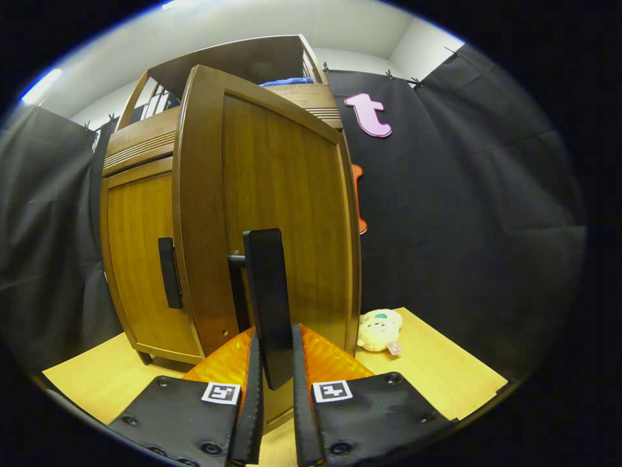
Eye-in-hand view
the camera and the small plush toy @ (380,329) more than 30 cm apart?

Yes

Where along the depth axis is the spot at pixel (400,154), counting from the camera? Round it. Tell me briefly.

Depth: 86 cm.

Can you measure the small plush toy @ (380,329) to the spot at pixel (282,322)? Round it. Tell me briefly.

Just about 55 cm.

